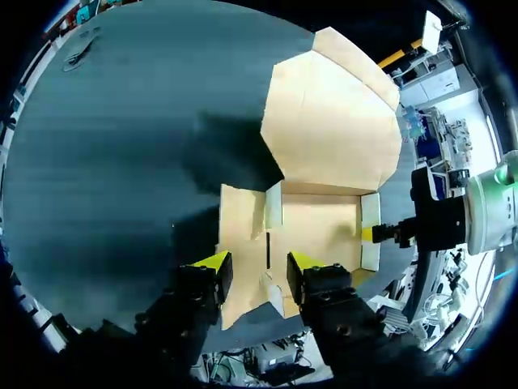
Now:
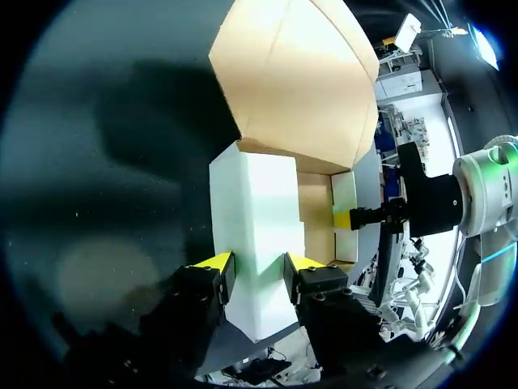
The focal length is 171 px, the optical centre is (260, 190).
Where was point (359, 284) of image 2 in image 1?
[397, 298]
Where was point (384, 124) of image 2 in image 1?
[429, 129]
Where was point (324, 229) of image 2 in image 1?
[352, 242]
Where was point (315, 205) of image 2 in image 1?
[344, 222]
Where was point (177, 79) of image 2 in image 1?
[236, 131]
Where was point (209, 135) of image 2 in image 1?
[263, 173]
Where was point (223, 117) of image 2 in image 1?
[273, 158]
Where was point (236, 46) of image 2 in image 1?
[277, 123]
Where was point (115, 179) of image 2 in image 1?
[200, 204]
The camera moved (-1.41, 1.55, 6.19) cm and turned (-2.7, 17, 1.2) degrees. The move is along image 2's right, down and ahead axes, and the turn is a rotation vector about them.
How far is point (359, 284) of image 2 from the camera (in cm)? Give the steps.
Match in image 1: (397, 298)
Lens distortion: too large to triangulate
Estimated depth: about 154.1 cm
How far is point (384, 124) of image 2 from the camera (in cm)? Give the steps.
Match in image 1: (429, 129)
Lens distortion: too large to triangulate
Estimated depth: about 329.6 cm
